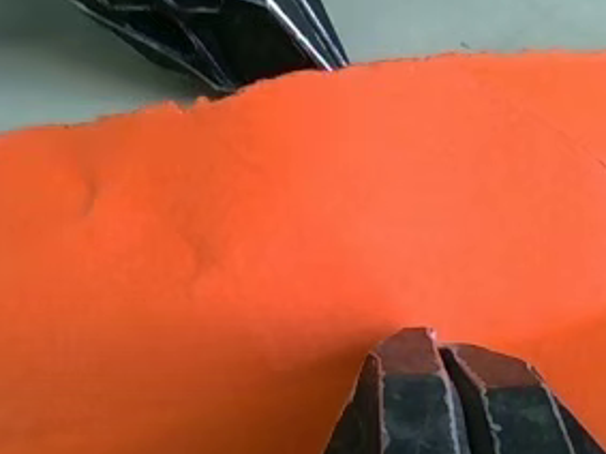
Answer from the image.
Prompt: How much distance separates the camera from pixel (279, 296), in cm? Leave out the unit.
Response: 10.8

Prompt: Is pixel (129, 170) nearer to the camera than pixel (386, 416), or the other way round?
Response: pixel (386, 416)

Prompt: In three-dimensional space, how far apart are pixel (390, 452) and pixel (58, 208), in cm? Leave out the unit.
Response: 6.6

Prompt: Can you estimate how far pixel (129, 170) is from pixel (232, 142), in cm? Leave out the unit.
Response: 1.5

